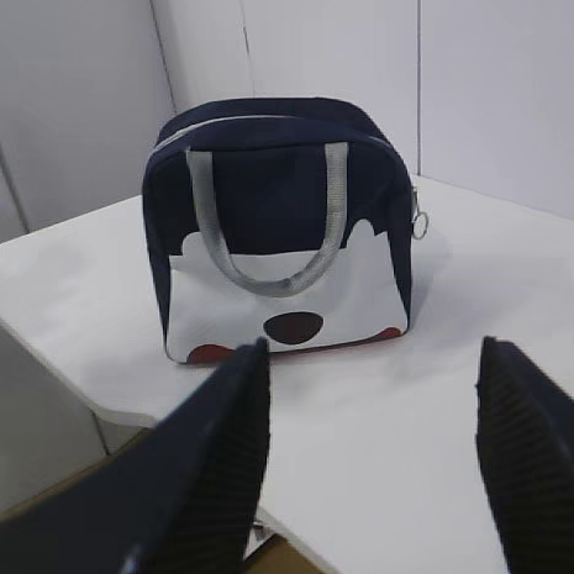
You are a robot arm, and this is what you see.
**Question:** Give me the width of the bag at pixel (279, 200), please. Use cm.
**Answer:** About 24 centimetres.

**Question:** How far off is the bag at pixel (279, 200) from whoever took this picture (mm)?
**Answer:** About 498 millimetres.

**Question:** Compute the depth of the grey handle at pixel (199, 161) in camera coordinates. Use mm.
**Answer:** About 480 millimetres.

